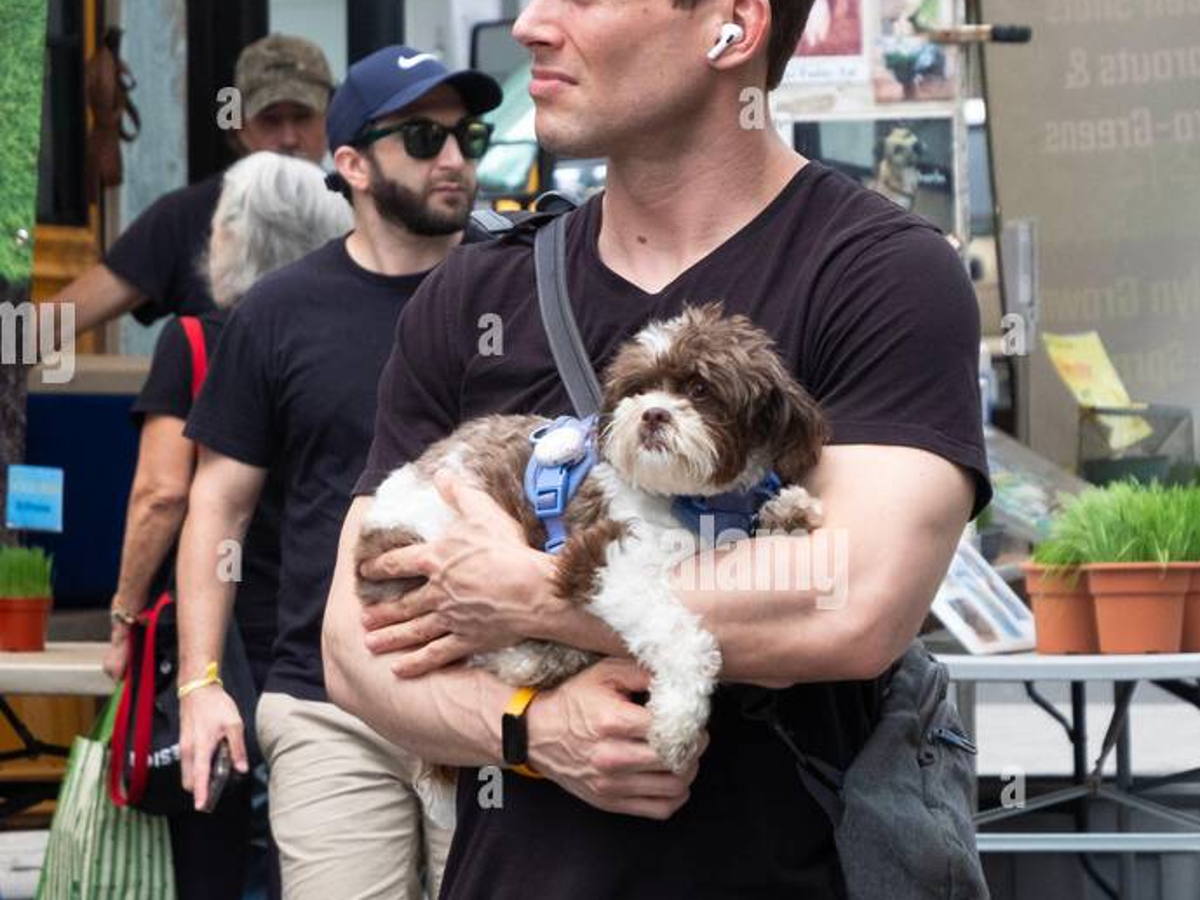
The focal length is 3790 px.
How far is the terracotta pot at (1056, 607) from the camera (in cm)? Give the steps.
Edge pixels: (1051, 565), (1064, 655)
Physical span ~ 19.8 cm
Span in pixels = sqrt((1064 - 1051)**2 + (655 - 565)**2) = 91 px
Depth = focal length * physical span / span in pixels = 3790 * 19.8 / 91 = 824.6 cm
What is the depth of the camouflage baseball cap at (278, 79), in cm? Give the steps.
Edge pixels: (233, 79), (334, 79)
Physical span ~ 27.4 cm
Span in pixels = 334 - 233 = 101 px
Depth = focal length * physical span / span in pixels = 3790 * 27.4 / 101 = 1028.2 cm
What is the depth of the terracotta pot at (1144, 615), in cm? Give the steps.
Edge pixels: (1084, 575), (1192, 575)
Physical span ~ 23.0 cm
Span in pixels = 1192 - 1084 = 108 px
Depth = focal length * physical span / span in pixels = 3790 * 23.0 / 108 = 807.1 cm
